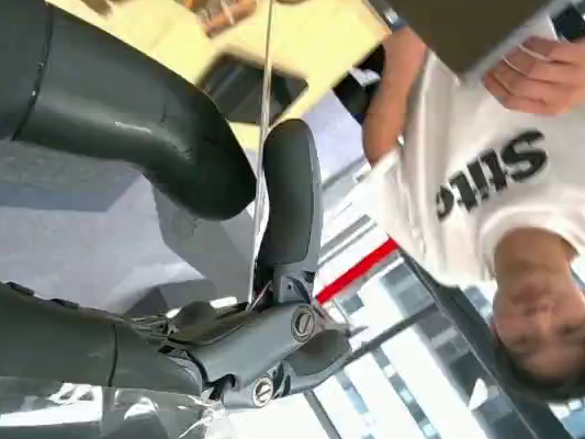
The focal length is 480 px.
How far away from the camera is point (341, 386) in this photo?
3861 mm

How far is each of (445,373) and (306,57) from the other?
11.343 feet

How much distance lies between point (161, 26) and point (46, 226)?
1.661 m

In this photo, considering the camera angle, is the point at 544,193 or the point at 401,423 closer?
the point at 544,193

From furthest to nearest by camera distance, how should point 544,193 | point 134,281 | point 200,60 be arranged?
1. point 134,281
2. point 544,193
3. point 200,60

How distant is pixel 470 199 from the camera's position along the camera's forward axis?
34.62 inches

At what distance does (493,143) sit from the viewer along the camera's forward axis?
2.780ft

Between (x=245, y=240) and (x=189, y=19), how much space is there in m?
0.967

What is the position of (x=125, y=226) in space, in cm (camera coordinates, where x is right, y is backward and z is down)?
(-78.8, -219.4, 3.4)

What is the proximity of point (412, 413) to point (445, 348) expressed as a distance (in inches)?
22.22

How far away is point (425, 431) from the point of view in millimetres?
3584

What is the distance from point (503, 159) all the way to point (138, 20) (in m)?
0.681

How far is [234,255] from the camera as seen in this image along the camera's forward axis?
128.1 centimetres

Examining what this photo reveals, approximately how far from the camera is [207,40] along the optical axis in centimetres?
43.6

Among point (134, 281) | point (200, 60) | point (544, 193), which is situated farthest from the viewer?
point (134, 281)

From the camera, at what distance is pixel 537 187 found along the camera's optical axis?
823 mm

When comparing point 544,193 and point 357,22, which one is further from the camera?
point 544,193

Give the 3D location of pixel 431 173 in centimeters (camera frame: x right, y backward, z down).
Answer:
(25.8, -90.2, -8.5)

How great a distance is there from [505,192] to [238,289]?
2.333ft

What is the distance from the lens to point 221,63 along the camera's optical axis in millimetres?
471

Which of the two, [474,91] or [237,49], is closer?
[237,49]

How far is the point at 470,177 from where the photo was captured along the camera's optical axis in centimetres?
87.2

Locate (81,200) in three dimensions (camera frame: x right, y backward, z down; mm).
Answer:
(-820, -1797, -75)
